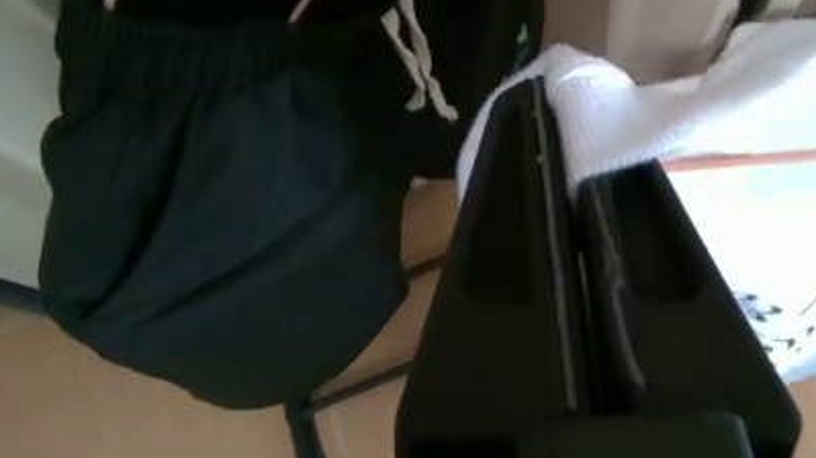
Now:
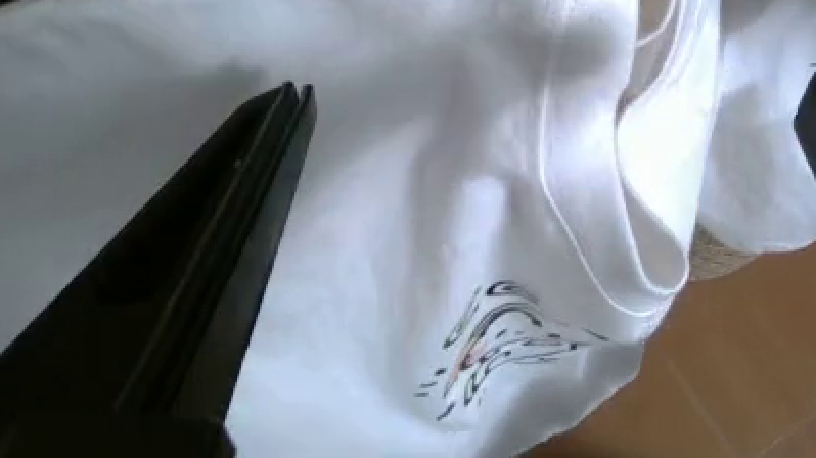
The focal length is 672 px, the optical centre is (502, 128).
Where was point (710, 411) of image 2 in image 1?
out of view
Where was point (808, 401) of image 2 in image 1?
out of view
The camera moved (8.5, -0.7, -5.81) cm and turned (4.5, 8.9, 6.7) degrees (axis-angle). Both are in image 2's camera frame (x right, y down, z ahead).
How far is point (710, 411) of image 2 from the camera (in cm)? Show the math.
Same point in image 1: out of view, so can't triangulate
Estimated depth ~ 122.4 cm
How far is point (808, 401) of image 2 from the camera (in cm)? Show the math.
Same point in image 1: out of view, so can't triangulate
Estimated depth ~ 122.5 cm
